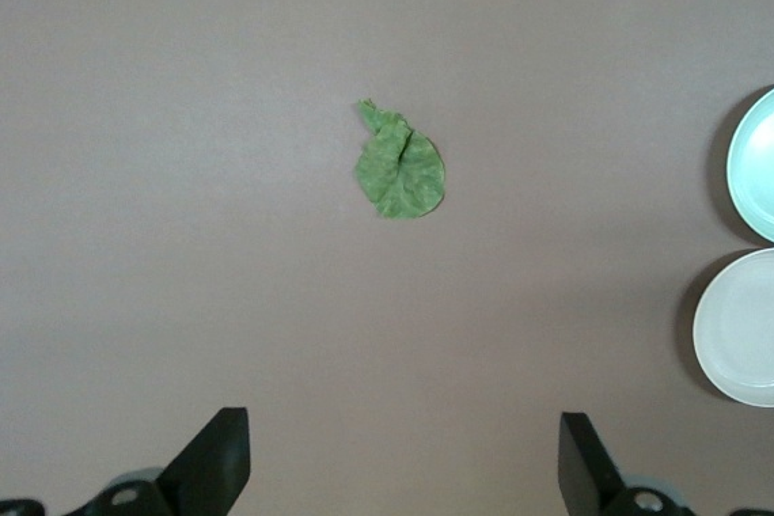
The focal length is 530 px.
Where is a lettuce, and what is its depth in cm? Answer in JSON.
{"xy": [399, 167], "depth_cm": 63.1}
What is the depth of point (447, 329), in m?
0.659
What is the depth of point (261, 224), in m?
0.647
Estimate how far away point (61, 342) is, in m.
0.673
